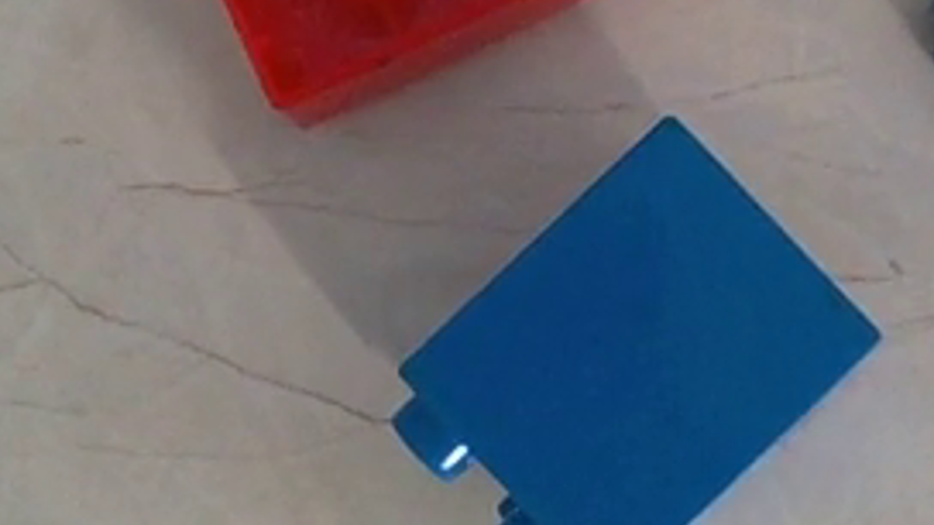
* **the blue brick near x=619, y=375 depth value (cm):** 13
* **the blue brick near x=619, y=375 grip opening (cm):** 4
